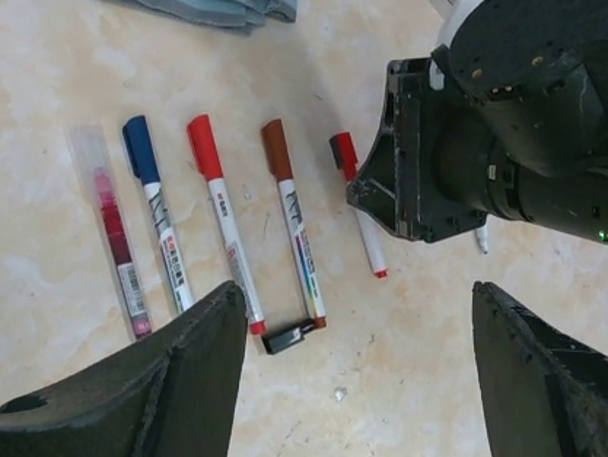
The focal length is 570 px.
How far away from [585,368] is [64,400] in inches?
3.00

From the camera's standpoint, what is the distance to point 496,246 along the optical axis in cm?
44.8

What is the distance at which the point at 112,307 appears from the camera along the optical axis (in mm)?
334

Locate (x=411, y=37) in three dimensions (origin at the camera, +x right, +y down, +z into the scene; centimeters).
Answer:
(8.7, -15.4, 45.2)

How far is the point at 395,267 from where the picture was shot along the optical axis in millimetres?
409

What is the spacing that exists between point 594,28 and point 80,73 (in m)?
0.290

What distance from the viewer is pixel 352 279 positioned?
0.394 m

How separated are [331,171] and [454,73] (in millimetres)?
209

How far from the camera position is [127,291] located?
1.087 feet

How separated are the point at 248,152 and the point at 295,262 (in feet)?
0.258

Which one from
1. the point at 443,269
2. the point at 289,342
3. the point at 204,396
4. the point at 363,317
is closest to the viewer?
the point at 204,396

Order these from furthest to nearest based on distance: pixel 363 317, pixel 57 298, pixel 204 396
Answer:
pixel 363 317
pixel 57 298
pixel 204 396

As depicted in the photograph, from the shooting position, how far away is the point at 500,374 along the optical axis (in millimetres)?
115

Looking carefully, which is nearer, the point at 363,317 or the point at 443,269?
the point at 363,317

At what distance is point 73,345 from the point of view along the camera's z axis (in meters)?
0.324

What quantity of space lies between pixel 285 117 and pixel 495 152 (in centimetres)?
17.4

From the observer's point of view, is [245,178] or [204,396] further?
[245,178]

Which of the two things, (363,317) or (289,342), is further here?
(363,317)

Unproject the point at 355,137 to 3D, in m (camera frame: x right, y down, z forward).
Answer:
(0.038, -0.066, 0.415)

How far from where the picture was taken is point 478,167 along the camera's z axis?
0.270m

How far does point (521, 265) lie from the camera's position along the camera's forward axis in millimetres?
454

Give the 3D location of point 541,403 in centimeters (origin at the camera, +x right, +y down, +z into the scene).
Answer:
(3.8, 2.8, 8.8)

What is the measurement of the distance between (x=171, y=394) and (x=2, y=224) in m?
0.270
